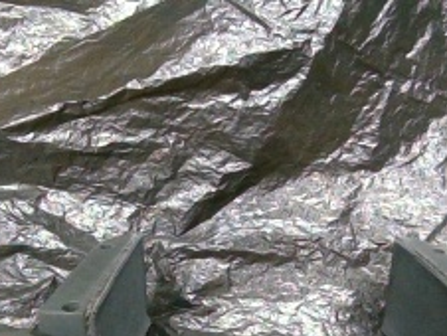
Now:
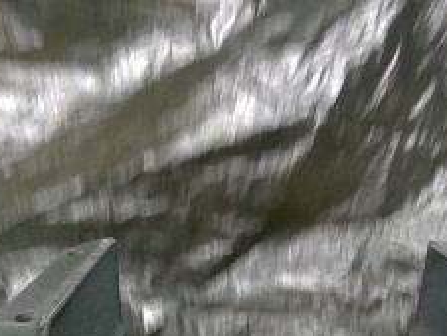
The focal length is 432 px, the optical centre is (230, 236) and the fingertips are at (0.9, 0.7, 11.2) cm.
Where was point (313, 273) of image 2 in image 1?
[300, 218]
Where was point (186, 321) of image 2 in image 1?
[164, 264]
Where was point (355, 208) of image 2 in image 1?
[346, 152]
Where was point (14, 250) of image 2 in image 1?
out of view
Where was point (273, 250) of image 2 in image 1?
[260, 191]
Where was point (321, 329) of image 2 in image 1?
[305, 278]
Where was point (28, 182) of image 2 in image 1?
out of view
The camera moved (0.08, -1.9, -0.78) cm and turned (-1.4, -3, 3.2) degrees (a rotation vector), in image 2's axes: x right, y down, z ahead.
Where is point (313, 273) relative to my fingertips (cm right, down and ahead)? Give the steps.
Same point in image 1: (300, 218)
Lens distortion: small
Corrected for the turn = (300, 218) rotated by (1.4, 3, -3.2) degrees = (322, 203)
Parallax in y = 203 - 273 = -70 px
Pixels from centre = 203 - 236 = -33 px
Depth = (focal length * move down - pixels from centre * move ahead) / parallax = (432 * (-1.9) - (-33) * (-0.78)) / (-70) = (-820.8 - 25.74) / (-70) = -846.54 / (-70) = 12.1 cm
Right of the camera = (x - centre x) * depth / focal length = (313 - 230) * 12.1 / 432 = 2.3 cm
Down from the camera = (y - centre y) * depth / focal length = (273 - 236) * 12.1 / 432 = 1.0 cm
Offset = (right, down, depth) - fingertips = (2.3, 1.0, 12.1) - (0.9, 0.7, 11.2) = (1.4, 0.3, 0.9) cm
Between the fingers? maybe
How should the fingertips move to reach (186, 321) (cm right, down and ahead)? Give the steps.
Same point in image 1: (164, 264)
Lens distortion: small
Corrected for the turn = (164, 264) rotated by (1.4, 3, -3.2) degrees = (188, 256)
Parallax in y = 256 - 321 = -65 px
Pixels from centre = 256 - 236 = 20 px
Depth = (focal length * move down - pixels from centre * move ahead) / parallax = (432 * (-1.9) - 20 * (-0.78)) / (-65) = (-820.8 - (-15.6)) / (-65) = -805.2 / (-65) = 12.4 cm
Right of the camera = (x - centre x) * depth / focal length = (186 - 230) * 12.4 / 432 = -1.3 cm
Down from the camera = (y - centre y) * depth / focal length = (321 - 236) * 12.4 / 432 = 2.4 cm
Offset = (right, down, depth) - fingertips = (-1.3, 2.4, 12.4) - (0.9, 0.7, 11.2) = (-2.2, 1.7, 1.2) cm
Between the fingers? no
